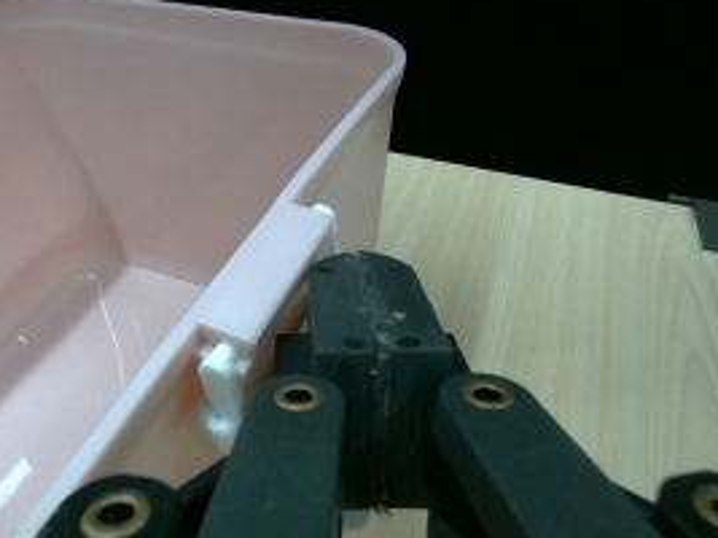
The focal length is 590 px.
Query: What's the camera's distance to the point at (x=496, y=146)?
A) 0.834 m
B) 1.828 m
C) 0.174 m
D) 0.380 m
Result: A
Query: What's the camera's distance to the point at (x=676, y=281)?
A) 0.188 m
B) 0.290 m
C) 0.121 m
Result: B
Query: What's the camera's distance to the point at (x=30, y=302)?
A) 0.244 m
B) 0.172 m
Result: A
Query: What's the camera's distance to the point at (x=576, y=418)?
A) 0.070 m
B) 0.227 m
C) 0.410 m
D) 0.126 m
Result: B
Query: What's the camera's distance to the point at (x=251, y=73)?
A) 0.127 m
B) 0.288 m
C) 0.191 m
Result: C
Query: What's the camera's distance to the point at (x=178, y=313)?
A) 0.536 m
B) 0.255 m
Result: B
